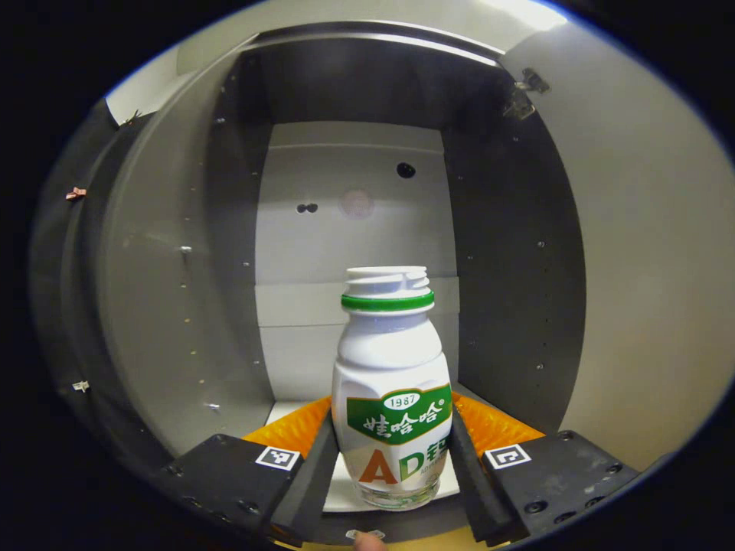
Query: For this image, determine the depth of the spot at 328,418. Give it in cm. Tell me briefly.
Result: Along the camera's viewing axis, the spot at 328,418 is 11.0 cm out.
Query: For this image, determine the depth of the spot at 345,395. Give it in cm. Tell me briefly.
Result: Along the camera's viewing axis, the spot at 345,395 is 9.2 cm out.
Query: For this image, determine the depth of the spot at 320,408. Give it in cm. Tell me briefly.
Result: Along the camera's viewing axis, the spot at 320,408 is 12.2 cm out.
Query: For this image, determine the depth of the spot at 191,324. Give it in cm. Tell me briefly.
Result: Along the camera's viewing axis, the spot at 191,324 is 17.2 cm out.
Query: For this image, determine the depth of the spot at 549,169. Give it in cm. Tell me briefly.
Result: Along the camera's viewing axis, the spot at 549,169 is 19.0 cm out.
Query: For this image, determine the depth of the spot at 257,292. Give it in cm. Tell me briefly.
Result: Along the camera's viewing axis, the spot at 257,292 is 37.2 cm out.
